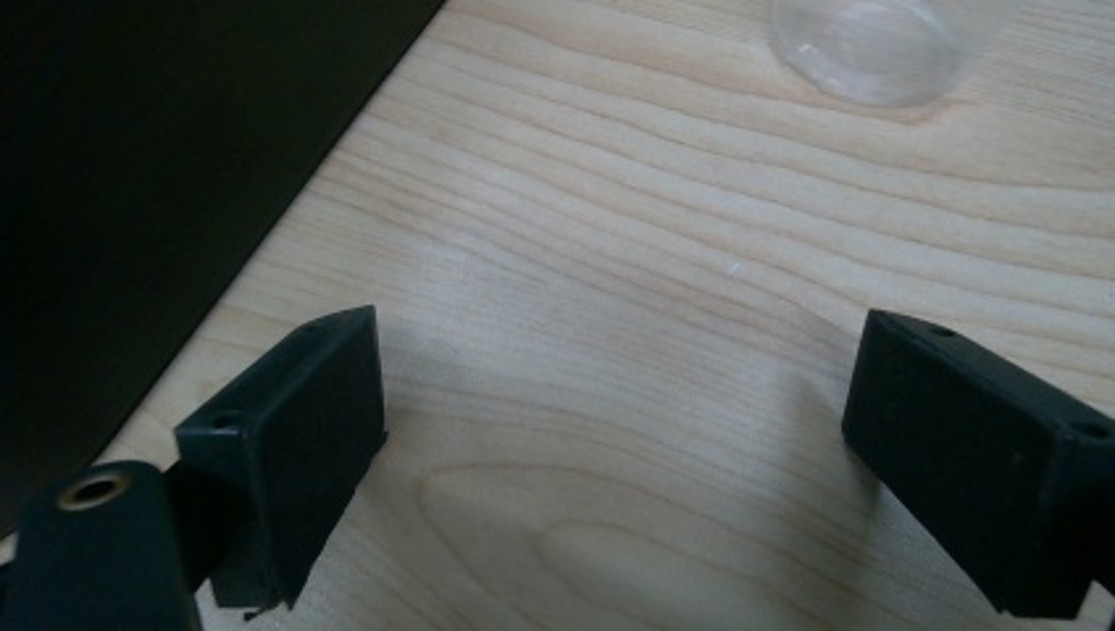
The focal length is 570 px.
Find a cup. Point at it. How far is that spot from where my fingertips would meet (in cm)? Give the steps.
Where the fingertips would meet: pixel (601, 348), depth ~ 11.2 cm
Cup: pixel (884, 51), depth ~ 14.5 cm
Ahead = object depth - fingertip depth = 14.5 - 11.2 = 3.3 cm
Right of the fingertips ~ 7.5 cm
Down from the fingertips ~ -7.4 cm
Distance = sqrt(ahead**2 + right**2 + down**2) = sqrt(3.3**2 + 7.5**2 + (-7.4)**2) = 11.0 cm
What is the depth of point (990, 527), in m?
0.065
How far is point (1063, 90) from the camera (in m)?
0.138
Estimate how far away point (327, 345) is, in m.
0.074
